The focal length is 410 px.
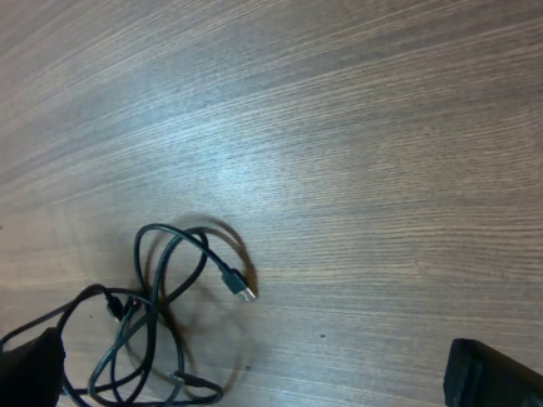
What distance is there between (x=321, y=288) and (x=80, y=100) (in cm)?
30.6

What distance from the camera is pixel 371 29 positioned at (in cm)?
26.4

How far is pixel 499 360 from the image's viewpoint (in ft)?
0.263

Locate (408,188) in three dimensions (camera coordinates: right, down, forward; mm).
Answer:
(89, -10, 268)

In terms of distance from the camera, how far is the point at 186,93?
34.4 centimetres

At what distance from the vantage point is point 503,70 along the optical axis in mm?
233

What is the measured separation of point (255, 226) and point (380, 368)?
143mm

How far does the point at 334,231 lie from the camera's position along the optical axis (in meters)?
0.299

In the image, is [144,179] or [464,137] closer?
[464,137]

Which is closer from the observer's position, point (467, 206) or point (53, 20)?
point (467, 206)

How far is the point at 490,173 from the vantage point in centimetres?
24.4

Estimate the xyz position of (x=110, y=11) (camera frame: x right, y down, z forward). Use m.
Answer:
(-0.148, -0.177, 0.371)

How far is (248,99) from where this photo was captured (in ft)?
1.035

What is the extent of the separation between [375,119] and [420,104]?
29mm

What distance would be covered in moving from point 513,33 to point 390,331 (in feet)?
0.662

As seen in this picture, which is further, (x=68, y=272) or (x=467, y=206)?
(x=68, y=272)

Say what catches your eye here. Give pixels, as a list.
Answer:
- cables [158, 316]

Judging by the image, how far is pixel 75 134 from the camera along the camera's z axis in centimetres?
42.4
